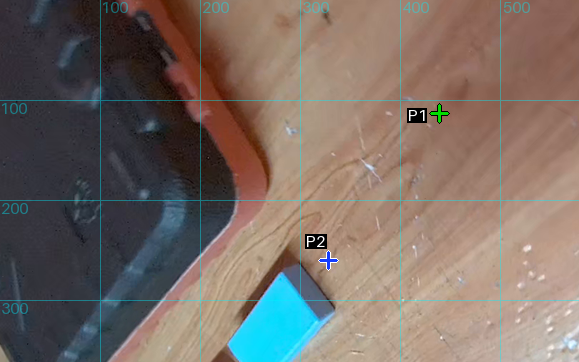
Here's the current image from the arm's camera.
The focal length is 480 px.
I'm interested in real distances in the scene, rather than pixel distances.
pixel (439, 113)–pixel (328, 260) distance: 8 cm
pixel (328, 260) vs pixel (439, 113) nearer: pixel (439, 113)
